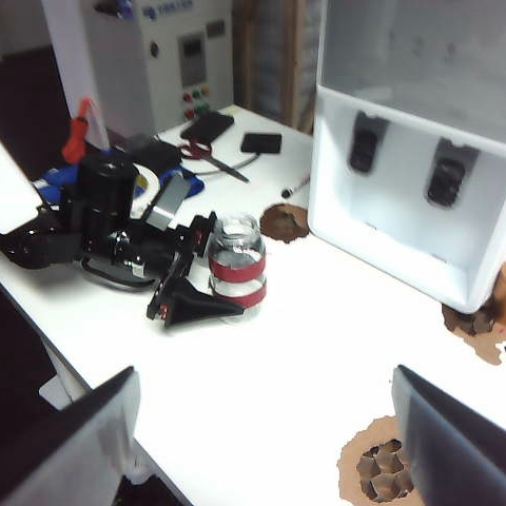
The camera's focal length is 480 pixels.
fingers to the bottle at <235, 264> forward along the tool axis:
363 mm
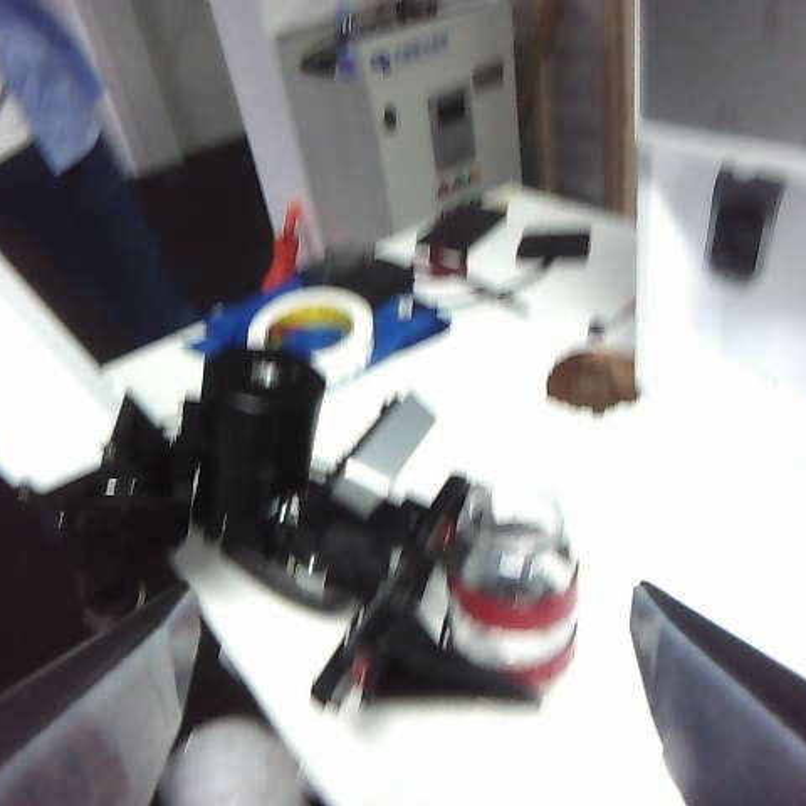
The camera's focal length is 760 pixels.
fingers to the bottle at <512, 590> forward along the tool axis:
194 mm
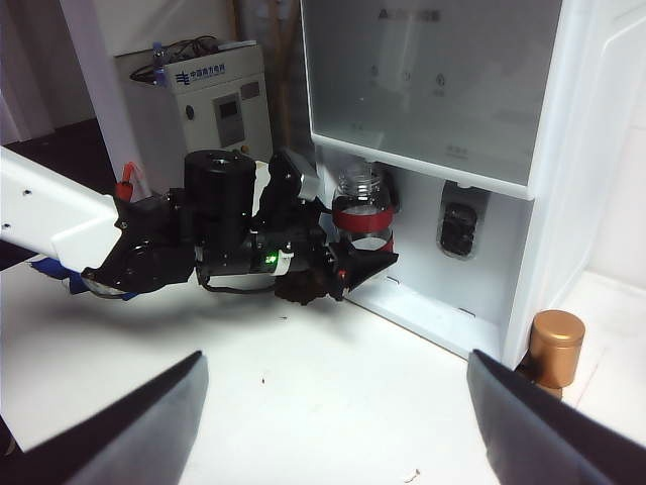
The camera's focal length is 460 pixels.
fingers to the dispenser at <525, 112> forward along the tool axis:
271 mm
